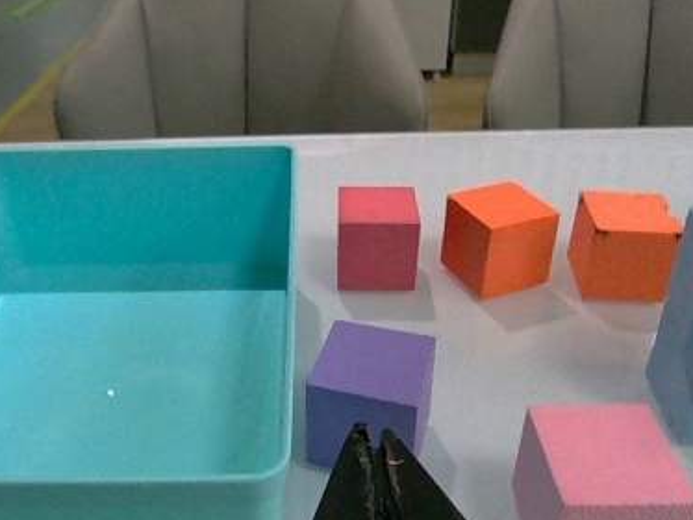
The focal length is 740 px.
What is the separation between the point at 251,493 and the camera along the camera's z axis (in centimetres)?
27.8

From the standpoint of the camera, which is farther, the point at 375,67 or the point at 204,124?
the point at 204,124

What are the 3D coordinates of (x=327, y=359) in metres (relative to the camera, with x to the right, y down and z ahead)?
(-0.011, 0.054, 0.397)

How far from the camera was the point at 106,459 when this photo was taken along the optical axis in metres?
0.417

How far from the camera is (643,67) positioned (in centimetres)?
104.9

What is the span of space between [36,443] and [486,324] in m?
0.314

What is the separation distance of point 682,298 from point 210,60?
0.779 metres

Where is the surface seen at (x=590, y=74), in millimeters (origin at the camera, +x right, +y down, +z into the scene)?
(325, -249, 1026)

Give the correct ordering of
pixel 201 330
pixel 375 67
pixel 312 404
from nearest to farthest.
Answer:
pixel 312 404
pixel 201 330
pixel 375 67

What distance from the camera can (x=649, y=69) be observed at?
105.0cm

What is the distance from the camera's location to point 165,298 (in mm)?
560

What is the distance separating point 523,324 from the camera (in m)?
0.543

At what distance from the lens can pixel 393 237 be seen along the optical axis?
0.548 meters

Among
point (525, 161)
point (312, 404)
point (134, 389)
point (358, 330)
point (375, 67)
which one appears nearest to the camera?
point (312, 404)

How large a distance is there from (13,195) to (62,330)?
0.120m

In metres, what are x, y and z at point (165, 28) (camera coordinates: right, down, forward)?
(-0.251, -0.321, 1.012)

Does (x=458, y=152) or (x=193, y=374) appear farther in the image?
(x=458, y=152)

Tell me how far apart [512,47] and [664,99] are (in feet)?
0.793

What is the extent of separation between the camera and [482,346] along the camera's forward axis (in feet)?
1.701

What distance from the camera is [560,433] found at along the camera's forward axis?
36.0 centimetres

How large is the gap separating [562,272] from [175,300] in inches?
12.01

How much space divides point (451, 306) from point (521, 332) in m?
0.055

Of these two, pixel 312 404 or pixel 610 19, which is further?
pixel 610 19
